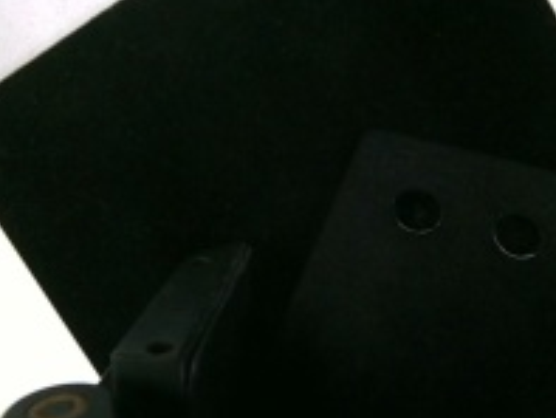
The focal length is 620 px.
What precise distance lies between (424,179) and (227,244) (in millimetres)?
41

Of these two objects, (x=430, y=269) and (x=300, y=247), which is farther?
(x=300, y=247)

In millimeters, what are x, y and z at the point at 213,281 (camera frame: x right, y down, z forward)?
(-8, 10, 84)

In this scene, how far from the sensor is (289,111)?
108 mm

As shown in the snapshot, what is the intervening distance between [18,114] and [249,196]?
0.143ft

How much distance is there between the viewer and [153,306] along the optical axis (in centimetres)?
7.7

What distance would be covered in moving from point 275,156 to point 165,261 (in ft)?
0.091

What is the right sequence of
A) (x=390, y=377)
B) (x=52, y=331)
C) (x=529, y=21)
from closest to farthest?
(x=390, y=377)
(x=529, y=21)
(x=52, y=331)

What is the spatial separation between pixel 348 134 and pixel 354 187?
22mm

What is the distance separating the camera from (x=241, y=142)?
11.0cm

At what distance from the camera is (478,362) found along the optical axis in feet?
0.257

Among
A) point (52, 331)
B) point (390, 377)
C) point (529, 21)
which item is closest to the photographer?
point (390, 377)

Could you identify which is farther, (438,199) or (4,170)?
(4,170)

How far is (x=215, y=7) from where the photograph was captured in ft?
0.355

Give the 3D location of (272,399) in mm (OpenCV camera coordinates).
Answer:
(-1, 26, 82)

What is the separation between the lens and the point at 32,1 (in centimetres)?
11.6

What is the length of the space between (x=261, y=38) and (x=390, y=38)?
0.022m

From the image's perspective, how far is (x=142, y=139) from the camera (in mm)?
113

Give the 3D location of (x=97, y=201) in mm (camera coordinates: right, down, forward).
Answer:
(-32, -1, 115)

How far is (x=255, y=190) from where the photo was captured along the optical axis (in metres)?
0.110

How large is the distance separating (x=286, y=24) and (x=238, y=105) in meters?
0.016

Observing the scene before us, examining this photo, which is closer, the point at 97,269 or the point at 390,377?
the point at 390,377

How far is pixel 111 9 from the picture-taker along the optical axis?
111 millimetres
